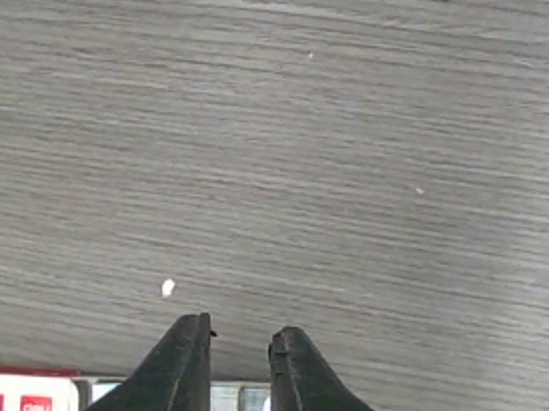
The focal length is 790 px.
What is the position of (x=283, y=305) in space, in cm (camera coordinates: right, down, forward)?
(0.3, 3.1, 23.8)

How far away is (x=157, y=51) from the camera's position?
249 mm

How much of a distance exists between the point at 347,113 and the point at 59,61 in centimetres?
9.3

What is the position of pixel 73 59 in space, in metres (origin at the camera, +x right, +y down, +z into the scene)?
(-0.064, -0.046, 0.251)

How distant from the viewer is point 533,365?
0.758 ft

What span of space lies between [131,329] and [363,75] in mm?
106

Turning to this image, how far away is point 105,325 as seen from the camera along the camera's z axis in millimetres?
241

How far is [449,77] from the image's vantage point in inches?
9.52

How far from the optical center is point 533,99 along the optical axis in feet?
0.785

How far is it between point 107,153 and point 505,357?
13.7 centimetres

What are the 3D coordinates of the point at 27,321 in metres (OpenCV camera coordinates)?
(-0.078, 0.037, 0.243)

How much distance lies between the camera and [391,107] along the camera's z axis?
242 millimetres

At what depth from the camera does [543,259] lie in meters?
0.234

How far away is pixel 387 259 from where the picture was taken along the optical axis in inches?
9.34

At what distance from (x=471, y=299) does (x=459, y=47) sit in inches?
3.01

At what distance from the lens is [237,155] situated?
0.244 metres

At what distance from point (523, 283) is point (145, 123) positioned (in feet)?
0.411

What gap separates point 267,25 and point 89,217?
0.268ft
